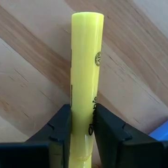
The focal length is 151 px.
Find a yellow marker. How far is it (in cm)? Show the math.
Pixel: (87, 56)
Edges: (70, 89), (97, 90)
Size in the image = sqrt((97 - 70)^2 + (90 - 89)^2) = 27 px
Actual size: about 1.5 cm
Distance = focal length * actual size / size in the image = 151 * 1.5 / 27 = 8.4 cm
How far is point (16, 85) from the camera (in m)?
0.096
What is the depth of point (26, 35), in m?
0.088
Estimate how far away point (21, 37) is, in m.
0.089
